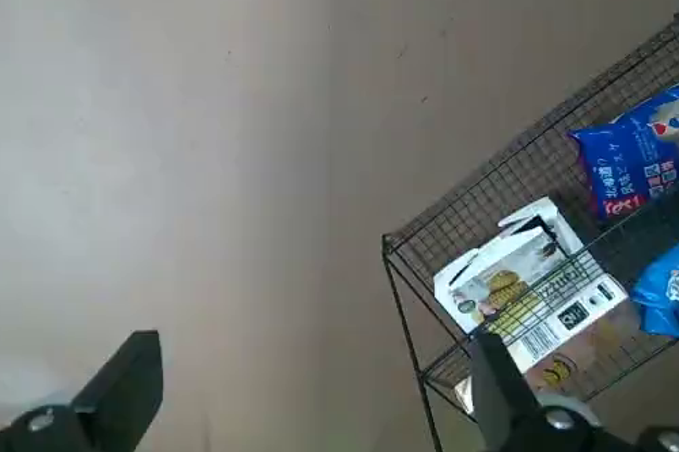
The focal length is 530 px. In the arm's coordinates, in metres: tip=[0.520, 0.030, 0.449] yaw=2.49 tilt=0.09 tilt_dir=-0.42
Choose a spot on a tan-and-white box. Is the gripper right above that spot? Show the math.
Tan-and-white box: at (527, 285)
Going straight down, the gripper lands at: (376, 148)
Error right in the image: about 0.159 m
Error up in the image: about -0.137 m
Image right, in the arm's axes = (cos(yaw), sin(yaw)) = (cos(2.49), sin(2.49)) = (-0.795, 0.606)
Image up, in the arm's axes = (-sin(yaw), cos(yaw)) = (-0.606, -0.795)
Move = error right * image right + error up * image up = 0.159 * (-0.795, 0.606) + (-0.137) * (-0.606, -0.795) = (-0.043, 0.205) m
New position = tip + move = (0.520, 0.030) + (-0.043, 0.205) = (0.477, 0.235) m
Distance to move = sqrt((-0.043)^2 + 0.205^2) = 0.209 m
Lined up (within 0.02 m)? 0.209 >= 0.02, so no
